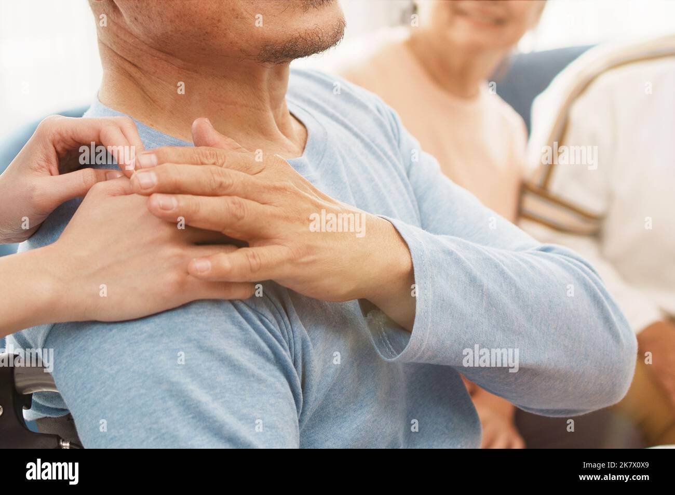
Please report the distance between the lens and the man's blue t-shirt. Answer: Approximately 689 mm.
